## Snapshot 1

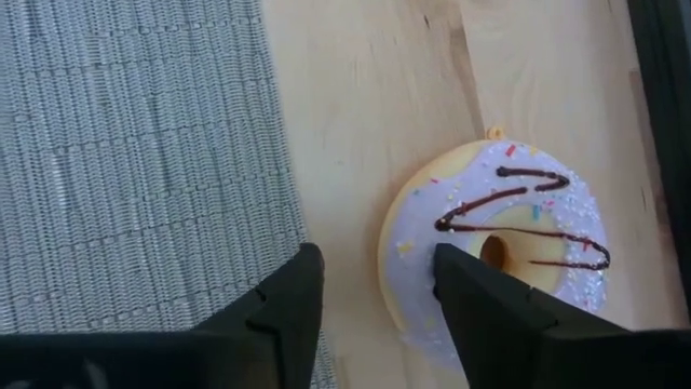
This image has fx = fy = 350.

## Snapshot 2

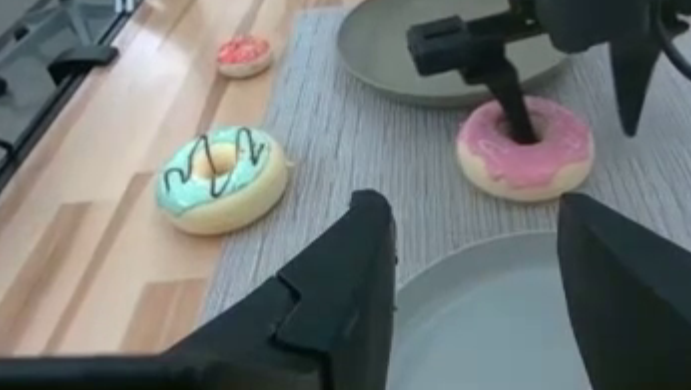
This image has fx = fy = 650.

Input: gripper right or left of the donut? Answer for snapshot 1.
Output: Left
